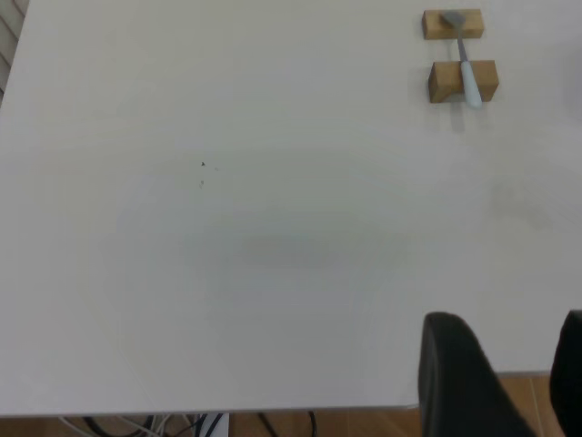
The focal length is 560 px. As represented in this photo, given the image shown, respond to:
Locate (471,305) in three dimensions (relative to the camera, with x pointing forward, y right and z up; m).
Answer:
(0.470, 0.146, -0.067)

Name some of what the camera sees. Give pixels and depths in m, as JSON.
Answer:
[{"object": "spoon", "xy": [467, 73], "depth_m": 0.534}]

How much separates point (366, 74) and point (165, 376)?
35.7 cm

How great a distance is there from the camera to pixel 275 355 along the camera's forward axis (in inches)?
17.96

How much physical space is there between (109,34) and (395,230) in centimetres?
38.4

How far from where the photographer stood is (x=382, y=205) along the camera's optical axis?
1.689ft

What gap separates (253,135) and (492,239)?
0.25 metres

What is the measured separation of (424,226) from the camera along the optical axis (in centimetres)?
50.4

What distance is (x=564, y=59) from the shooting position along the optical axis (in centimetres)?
58.4

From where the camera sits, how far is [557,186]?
0.52 metres

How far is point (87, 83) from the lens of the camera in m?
0.59

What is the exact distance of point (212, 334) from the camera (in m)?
0.47

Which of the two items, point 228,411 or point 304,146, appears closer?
point 228,411

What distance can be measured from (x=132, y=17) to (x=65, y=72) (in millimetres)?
99

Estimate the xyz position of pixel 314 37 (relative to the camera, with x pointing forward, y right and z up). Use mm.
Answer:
(609, 19, 204)

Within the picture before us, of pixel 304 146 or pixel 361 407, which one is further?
pixel 304 146

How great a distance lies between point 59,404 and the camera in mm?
444

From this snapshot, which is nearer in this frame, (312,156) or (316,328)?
(316,328)
